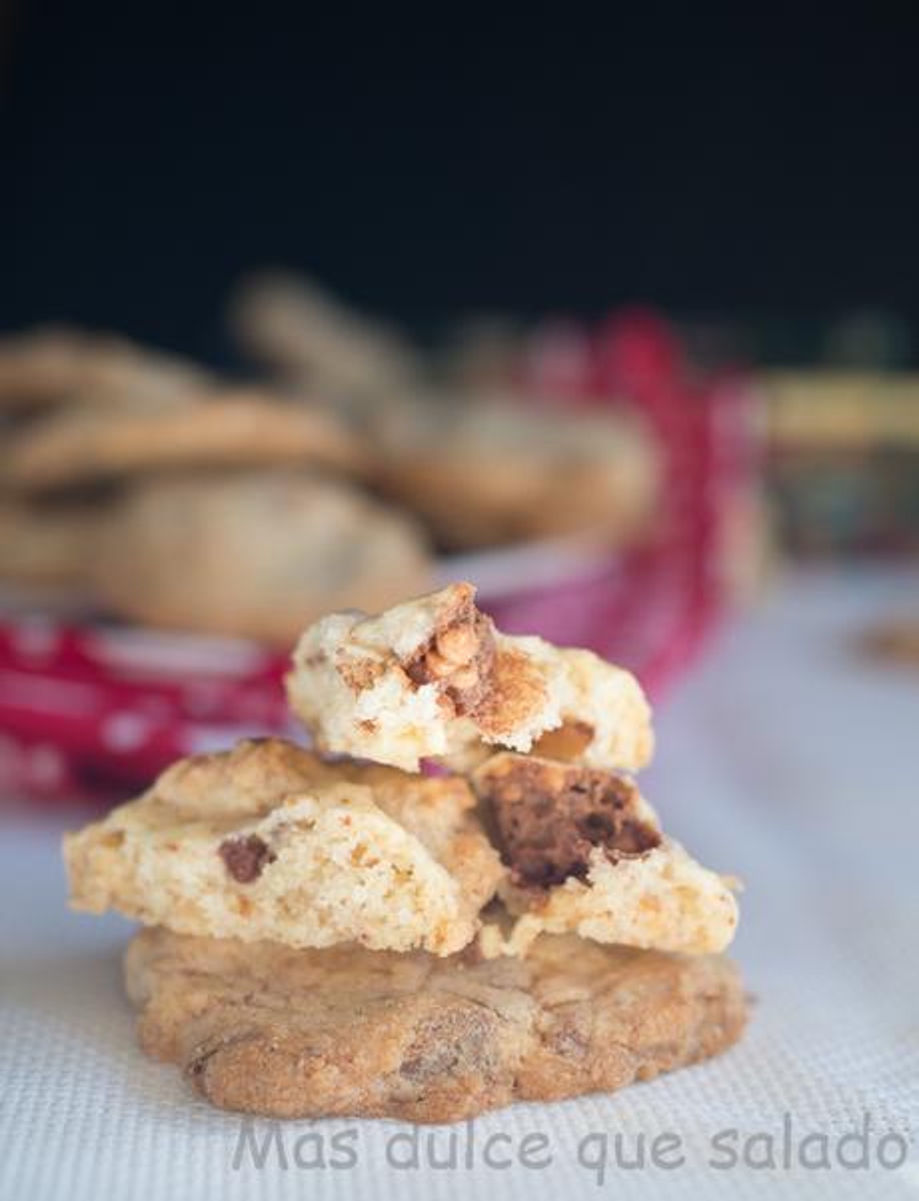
What distance separates the chocolate chunk in cookie at column 562, row 818 from the camera?
1: 306 mm
2: 477 mm
Answer:
1: 306 mm
Is distance camera to the blurred cookie in background at column 252, row 552 smaller than 950 mm?
1: No
2: Yes
Answer:
2: Yes
Is the top cookie piece at column 292, row 852 nearer than 700 mm to the camera or not?
1: Yes
2: No
Answer:
1: Yes
Give me the range from the camera to the broken cookie half at column 420, row 1026.
1: 292 mm
2: 200 mm
Answer:
1: 292 mm
What is the distance between the camera and the cookie stack?
1: 518 mm
2: 168 mm
3: 295 mm
Answer:
3: 295 mm
From the camera, how far is the spot at column 824, row 924?
1: 525 mm
2: 1046 mm
3: 372 mm
4: 741 mm
Answer:
3: 372 mm
Farther one, the spot at column 460, row 480 or the spot at column 614, row 822?
1: the spot at column 460, row 480
2: the spot at column 614, row 822
Answer:
1: the spot at column 460, row 480
Please compute the straight-line distance between the broken cookie half at column 420, row 1026 and the blurred cookie in background at column 252, row 552.
1: 279 mm
2: 178 mm
3: 685 mm
4: 438 mm
Answer:
2: 178 mm
